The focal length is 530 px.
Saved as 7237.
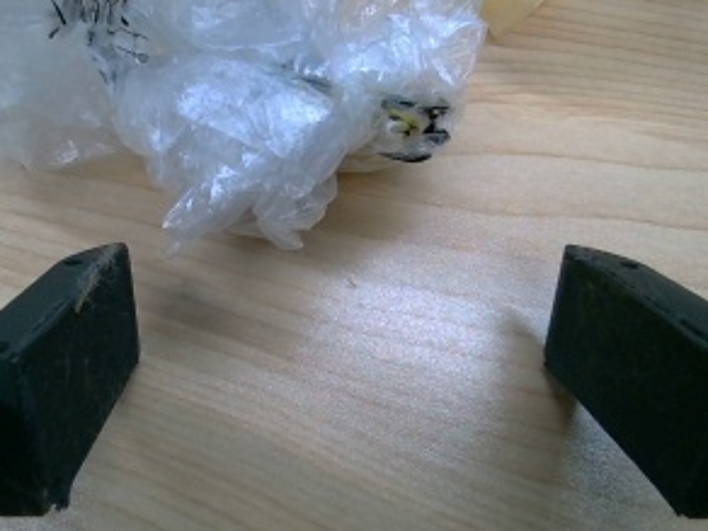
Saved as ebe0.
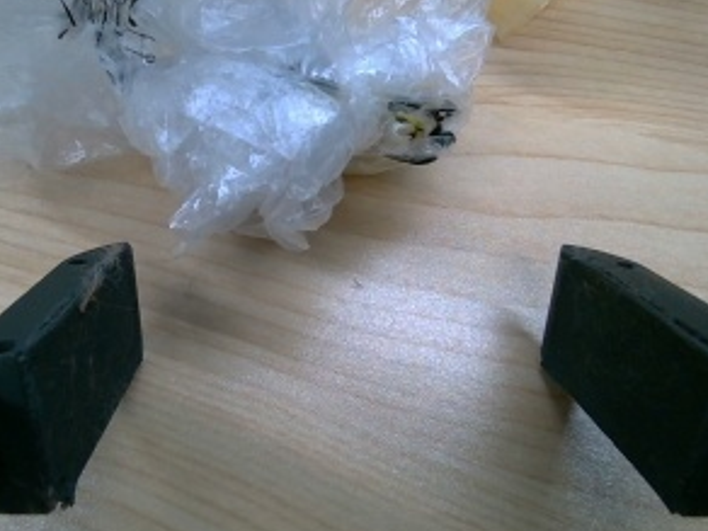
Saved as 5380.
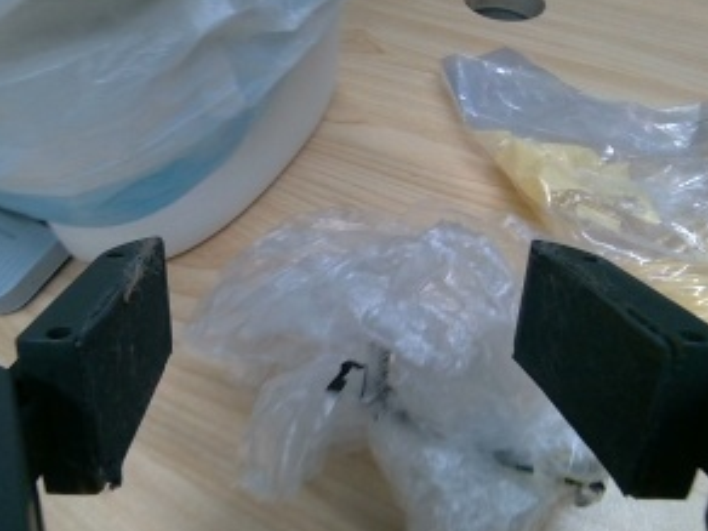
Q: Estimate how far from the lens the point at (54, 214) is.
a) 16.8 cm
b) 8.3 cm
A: a)
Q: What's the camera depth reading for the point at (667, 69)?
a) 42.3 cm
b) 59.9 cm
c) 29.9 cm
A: c)
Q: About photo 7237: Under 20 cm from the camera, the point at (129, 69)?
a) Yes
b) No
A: a)
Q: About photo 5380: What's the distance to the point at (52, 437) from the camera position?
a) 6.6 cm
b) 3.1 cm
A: a)
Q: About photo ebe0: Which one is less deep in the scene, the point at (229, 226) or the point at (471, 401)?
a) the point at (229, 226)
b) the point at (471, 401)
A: a)
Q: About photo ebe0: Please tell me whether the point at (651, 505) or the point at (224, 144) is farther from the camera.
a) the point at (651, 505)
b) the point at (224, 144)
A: a)
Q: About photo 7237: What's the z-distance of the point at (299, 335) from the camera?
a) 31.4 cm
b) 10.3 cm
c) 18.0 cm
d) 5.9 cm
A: b)
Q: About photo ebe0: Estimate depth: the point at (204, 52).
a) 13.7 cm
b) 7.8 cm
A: b)
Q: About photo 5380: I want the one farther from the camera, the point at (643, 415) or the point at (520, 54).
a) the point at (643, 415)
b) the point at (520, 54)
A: b)
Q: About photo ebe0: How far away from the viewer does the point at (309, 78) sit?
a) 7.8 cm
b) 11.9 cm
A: a)
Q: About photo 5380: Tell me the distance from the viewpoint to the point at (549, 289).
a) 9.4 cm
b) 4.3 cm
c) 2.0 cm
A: a)
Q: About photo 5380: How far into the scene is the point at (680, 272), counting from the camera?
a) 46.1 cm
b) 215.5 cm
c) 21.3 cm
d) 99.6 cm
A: c)
